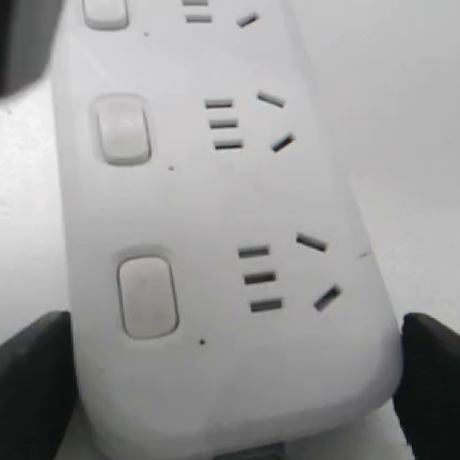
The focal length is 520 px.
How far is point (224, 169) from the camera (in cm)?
12.7
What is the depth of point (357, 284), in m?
0.12
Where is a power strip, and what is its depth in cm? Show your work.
Pixel: (226, 213)
Opposite edges: (66, 238), (359, 212)
Size in pixels = sqrt((359 - 66)^2 + (238 - 212)^2) = 294 px
Real size: about 6.9 cm
Distance from the camera = focal length * real size / size in pixels = 520 * 6.9 / 294 = 12.2 cm
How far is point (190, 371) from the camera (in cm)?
10.4
